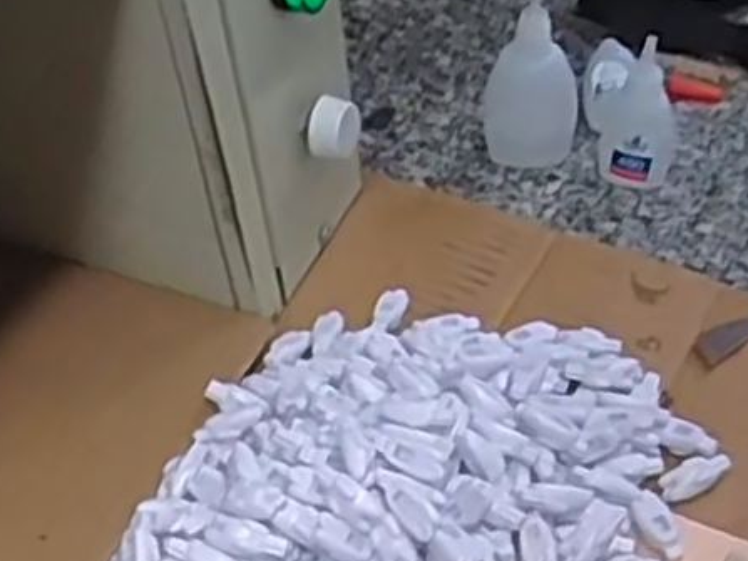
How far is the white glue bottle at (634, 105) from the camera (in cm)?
57.5
